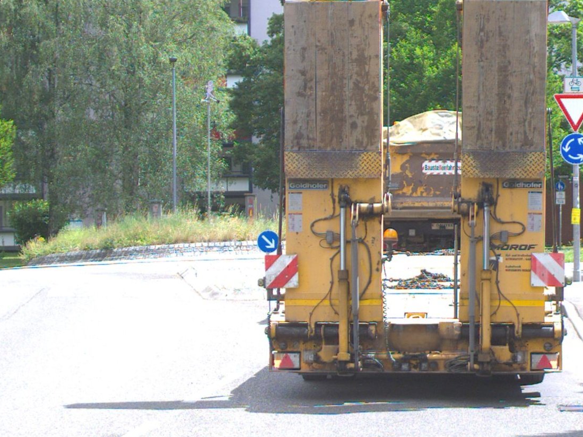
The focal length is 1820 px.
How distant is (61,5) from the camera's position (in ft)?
260

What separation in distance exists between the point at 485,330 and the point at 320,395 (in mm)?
1922

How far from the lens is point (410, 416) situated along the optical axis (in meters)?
14.6

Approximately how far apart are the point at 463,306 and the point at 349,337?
4.56ft

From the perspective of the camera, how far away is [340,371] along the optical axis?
1540 centimetres

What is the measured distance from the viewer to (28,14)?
79.2 meters

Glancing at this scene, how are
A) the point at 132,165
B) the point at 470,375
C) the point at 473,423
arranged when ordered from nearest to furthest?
the point at 473,423 < the point at 470,375 < the point at 132,165

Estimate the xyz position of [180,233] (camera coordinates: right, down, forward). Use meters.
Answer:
(-3.31, 0.44, 54.28)

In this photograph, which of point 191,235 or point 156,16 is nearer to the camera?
point 191,235

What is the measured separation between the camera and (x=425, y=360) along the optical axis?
1531 cm

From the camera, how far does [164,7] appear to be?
254 ft

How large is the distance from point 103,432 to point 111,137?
65.6 meters

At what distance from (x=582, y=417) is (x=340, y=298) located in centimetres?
224

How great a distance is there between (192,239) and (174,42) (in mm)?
25172

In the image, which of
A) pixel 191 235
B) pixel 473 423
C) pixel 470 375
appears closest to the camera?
pixel 473 423

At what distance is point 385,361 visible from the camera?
15235 millimetres

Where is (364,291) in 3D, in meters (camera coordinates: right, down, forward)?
(0.61, 0.61, 15.16)

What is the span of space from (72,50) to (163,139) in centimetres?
531

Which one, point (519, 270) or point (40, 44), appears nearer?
point (519, 270)

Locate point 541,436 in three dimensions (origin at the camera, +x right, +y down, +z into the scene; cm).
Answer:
(187, 162, 1350)

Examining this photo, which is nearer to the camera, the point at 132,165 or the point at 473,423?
the point at 473,423

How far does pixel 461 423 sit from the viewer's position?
14.2 m

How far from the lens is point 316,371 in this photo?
50.8 ft
